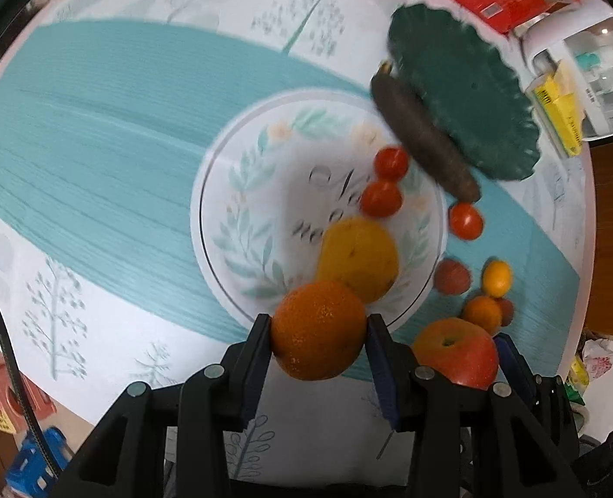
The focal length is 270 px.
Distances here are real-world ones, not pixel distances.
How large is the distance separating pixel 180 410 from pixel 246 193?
0.473 ft

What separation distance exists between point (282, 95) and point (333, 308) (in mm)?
166

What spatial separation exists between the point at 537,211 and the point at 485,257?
144 mm

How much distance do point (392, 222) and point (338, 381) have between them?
130mm

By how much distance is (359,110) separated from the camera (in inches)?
7.77

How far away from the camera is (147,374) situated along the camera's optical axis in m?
0.155

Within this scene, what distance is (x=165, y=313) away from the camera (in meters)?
0.161

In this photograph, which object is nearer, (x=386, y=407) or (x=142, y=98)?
(x=386, y=407)

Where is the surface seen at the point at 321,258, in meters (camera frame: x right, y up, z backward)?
(0.009, -0.005, -0.153)

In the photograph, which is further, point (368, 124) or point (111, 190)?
point (368, 124)

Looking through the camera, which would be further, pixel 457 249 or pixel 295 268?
pixel 457 249

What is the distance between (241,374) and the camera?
0.253 ft

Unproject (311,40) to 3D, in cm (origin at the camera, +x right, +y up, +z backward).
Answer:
(0.3, 19.2, -19.0)

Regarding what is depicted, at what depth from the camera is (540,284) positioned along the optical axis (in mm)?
253

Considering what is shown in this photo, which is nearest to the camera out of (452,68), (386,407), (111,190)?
(386,407)

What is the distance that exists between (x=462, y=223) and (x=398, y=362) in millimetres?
164

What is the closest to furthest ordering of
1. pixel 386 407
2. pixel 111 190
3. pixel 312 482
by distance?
pixel 386 407 → pixel 111 190 → pixel 312 482

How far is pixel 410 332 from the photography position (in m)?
0.202

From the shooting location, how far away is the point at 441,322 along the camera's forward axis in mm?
166

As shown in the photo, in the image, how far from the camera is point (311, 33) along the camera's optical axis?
0.625 feet

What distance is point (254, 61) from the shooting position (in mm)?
178

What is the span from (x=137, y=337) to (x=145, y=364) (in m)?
0.021

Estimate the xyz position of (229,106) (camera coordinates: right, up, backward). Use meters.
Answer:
(-0.058, 0.107, -0.174)
